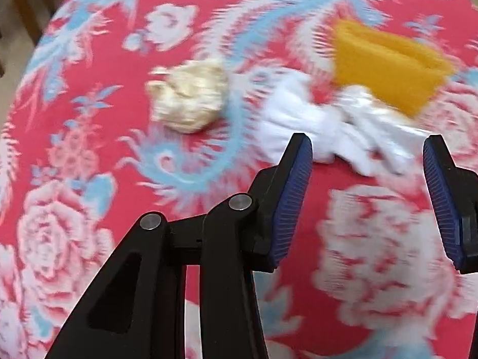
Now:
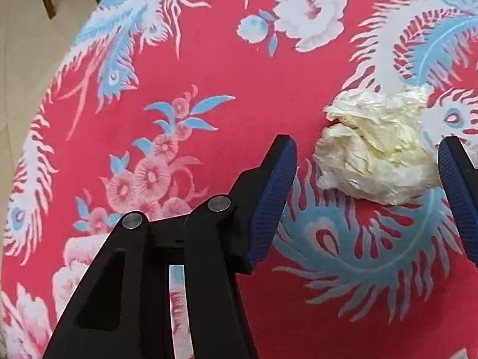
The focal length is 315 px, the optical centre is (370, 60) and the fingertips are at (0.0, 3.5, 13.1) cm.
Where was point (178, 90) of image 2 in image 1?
[89, 87]
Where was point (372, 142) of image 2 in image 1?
[176, 88]
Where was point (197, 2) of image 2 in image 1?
[101, 30]
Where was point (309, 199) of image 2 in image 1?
[158, 139]
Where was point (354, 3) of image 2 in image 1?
[201, 12]
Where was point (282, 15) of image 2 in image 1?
[152, 29]
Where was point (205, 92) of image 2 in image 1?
[105, 86]
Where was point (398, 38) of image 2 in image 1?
[227, 31]
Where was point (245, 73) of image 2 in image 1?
[128, 70]
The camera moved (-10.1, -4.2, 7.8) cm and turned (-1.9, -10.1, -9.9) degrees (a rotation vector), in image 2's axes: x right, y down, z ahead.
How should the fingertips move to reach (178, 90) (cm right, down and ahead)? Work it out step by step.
Match in image 1: (89, 87)
Lens distortion: too large to triangulate
Depth by eye ≈ 16.6 cm
Right of the camera ≈ -11.7 cm
Down from the camera ≈ 1.8 cm
From the fingertips = (right, down, depth) − fingertips = (-11.7, 1.8, 16.6) − (0.0, 3.5, 13.1) = (-11.7, -1.7, 3.5) cm
Is that point where the fingertips would close? no
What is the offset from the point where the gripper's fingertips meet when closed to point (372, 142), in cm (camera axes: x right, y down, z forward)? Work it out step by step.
Match in image 1: (176, 88)
Lens distortion: too large to triangulate
Depth by eye ≈ 12.9 cm
Right of the camera = (x − centre x) × depth ÷ focal length = (372 − 370) × 12.9 ÷ 315 = 0.1 cm
Down from the camera = (y − centre y) × depth ÷ focal length = (142 − 60) × 12.9 ÷ 315 = 3.4 cm
From the fingertips = (right, down, depth) − fingertips = (0.1, 3.4, 12.9) − (0.0, 3.5, 13.1) = (0.1, -0.1, -0.2) cm
Is that point where the fingertips would close? yes
